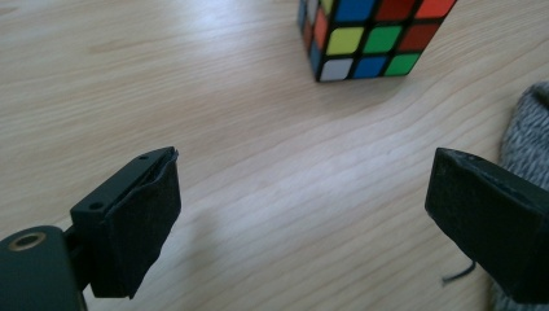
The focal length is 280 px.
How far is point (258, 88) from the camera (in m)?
0.153
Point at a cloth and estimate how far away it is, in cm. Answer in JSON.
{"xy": [527, 122], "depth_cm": 14.5}
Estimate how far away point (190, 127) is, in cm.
14.0
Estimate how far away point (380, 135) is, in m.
0.143
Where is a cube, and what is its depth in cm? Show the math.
Position in the image: (372, 35)
Opposite edges: (303, 40), (429, 40)
Span in the image = 429 - 303 = 126 px
True span ~ 6.5 cm
Depth = focal length * true span / span in the image = 280 * 6.5 / 126 = 14.4 cm
